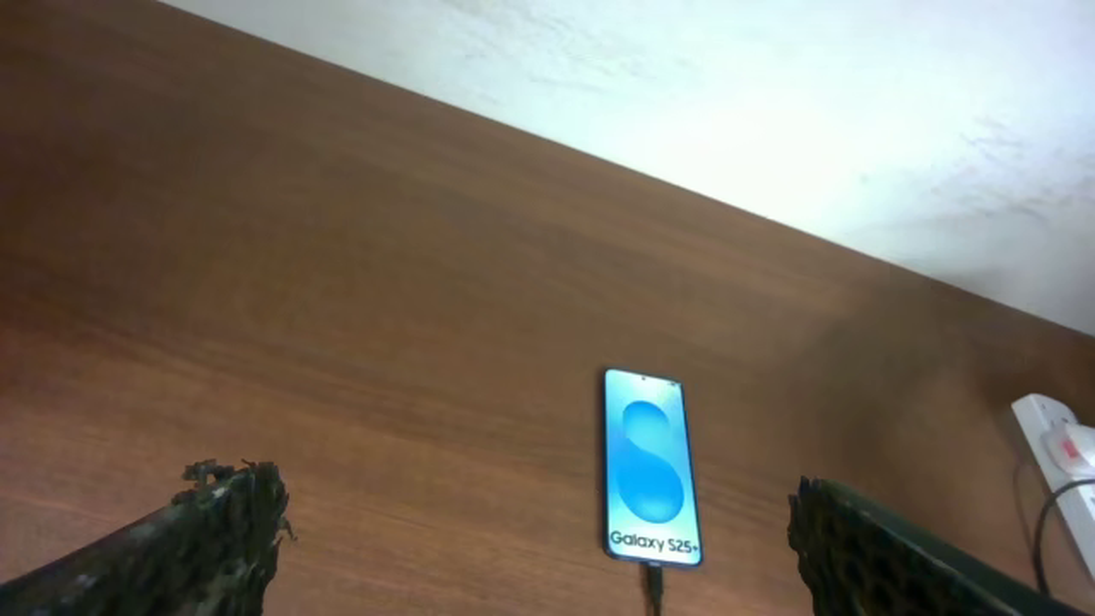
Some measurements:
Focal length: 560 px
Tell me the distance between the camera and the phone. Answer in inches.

16.3 inches

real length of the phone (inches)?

6.0 inches

